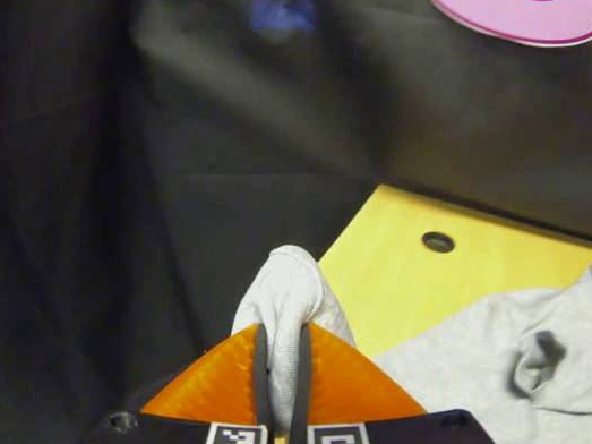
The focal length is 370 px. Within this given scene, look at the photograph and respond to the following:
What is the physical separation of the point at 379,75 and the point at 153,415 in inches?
20.84

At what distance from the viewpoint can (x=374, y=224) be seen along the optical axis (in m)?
0.57

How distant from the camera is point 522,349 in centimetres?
32.0

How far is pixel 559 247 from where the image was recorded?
0.51 meters

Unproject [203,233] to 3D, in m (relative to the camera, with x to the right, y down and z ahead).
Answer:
(-0.181, 0.030, 0.695)

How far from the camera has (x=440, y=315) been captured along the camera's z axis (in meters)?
0.41

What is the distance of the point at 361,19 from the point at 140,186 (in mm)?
481

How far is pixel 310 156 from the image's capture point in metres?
0.60

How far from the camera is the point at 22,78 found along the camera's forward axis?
11.02 inches

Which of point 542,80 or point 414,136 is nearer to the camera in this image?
point 542,80

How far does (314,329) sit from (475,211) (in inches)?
22.40

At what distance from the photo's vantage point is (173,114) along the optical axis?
0.54m

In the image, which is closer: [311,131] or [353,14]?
[353,14]

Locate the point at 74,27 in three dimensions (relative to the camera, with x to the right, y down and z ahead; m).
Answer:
(-0.267, -0.250, 0.311)

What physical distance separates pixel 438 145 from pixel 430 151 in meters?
0.02

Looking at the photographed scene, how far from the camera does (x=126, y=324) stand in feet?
2.10

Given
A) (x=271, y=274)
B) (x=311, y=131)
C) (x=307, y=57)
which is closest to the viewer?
(x=271, y=274)

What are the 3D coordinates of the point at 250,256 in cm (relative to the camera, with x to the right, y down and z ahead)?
(-9.0, 8.0, 72.1)

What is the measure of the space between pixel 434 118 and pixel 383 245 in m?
0.23

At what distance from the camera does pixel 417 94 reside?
1.576 ft

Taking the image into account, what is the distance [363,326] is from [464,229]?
0.28 meters

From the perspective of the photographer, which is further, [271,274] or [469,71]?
[469,71]

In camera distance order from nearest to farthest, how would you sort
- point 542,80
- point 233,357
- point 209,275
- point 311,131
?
point 233,357, point 542,80, point 311,131, point 209,275
